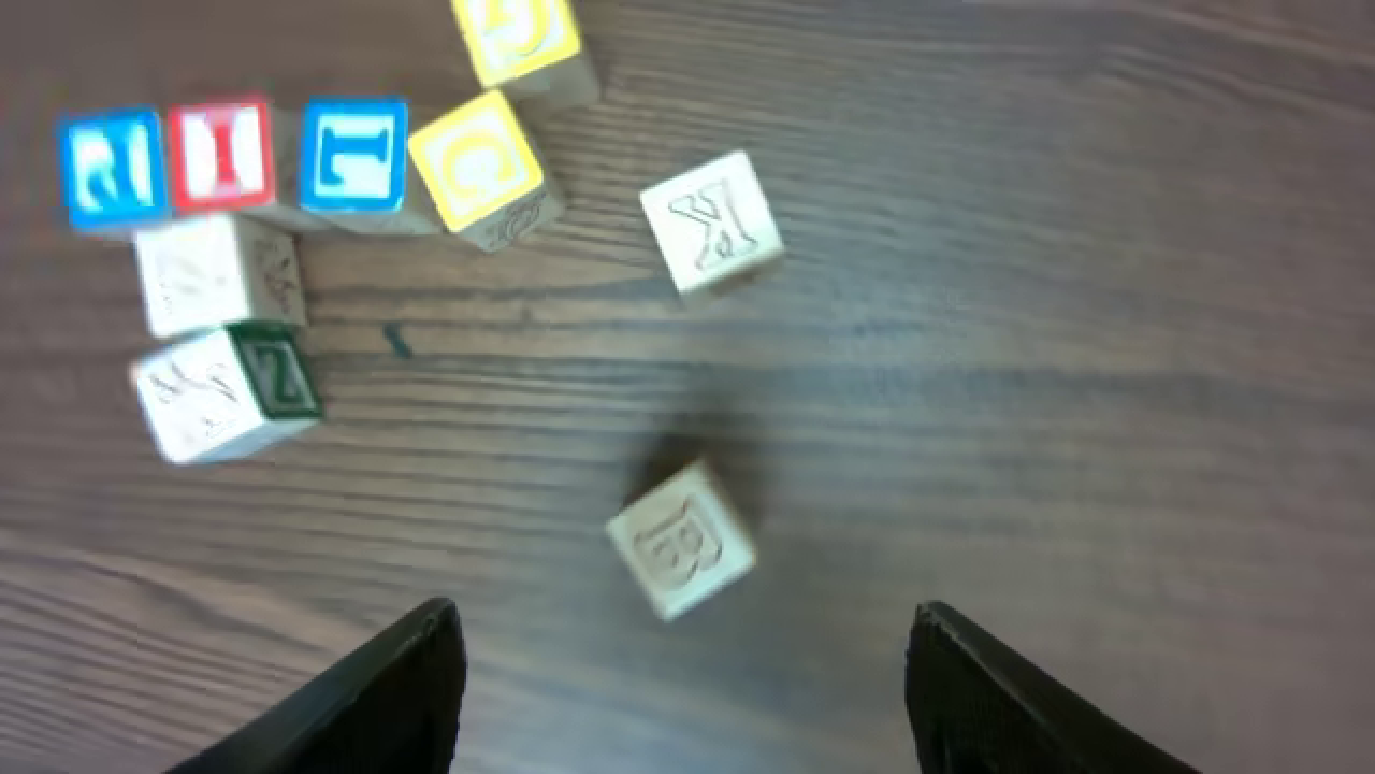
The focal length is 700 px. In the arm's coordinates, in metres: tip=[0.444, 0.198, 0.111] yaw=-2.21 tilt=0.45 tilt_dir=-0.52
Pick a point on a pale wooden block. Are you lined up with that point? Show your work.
Pale wooden block: pixel (679, 536)
Going straight down, the gripper lands at: (700, 524)
Error right in the image ≈ -0.005 m
Error up in the image ≈ -0.003 m
Image right, in the arm's axes = (cos(yaw), sin(yaw)) = (cos(-2.21), sin(-2.21)) = (-0.597, -0.803)
Image up, in the arm's axes = (-sin(yaw), cos(yaw)) = (0.803, -0.597)
Move = error right * image right + error up * image up = -0.005 * (-0.597, -0.803) + (-0.003) * (0.803, -0.597) = (0.001, 0.006) m
Goal = tip + move = (0.444, 0.198) + (0.001, 0.006) = (0.445, 0.204) m
Length of the move = sqrt(0.001^2 + 0.006^2) = 0.006 m
Lined up (within 0.02 m)? 0.006 < 0.02, so yes
